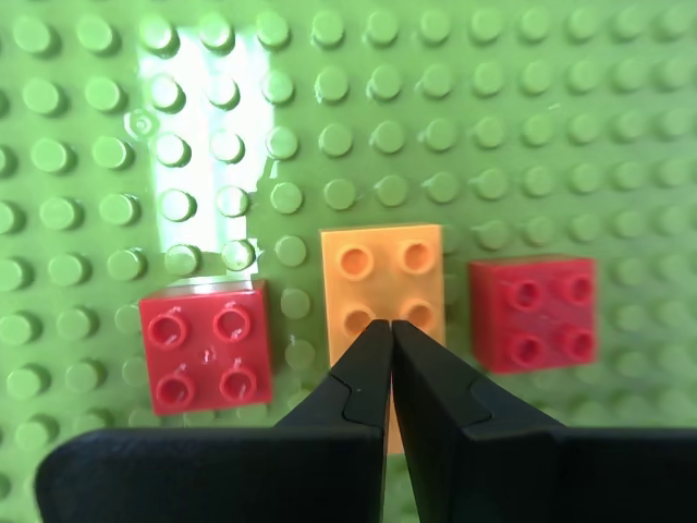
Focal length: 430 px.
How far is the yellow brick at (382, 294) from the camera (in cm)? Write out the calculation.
Actual size ≈ 3.3 cm
Edges: (324, 298), (444, 290)
Apparent size = √((444 − 324)² + (298 − 290)²) = 120 px
Depth = focal length × actual size ÷ apparent size = 430 × 3.3 ÷ 120 = 11.8 cm
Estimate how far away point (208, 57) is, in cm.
12.4
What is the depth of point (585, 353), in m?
0.13
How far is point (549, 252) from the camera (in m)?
0.14
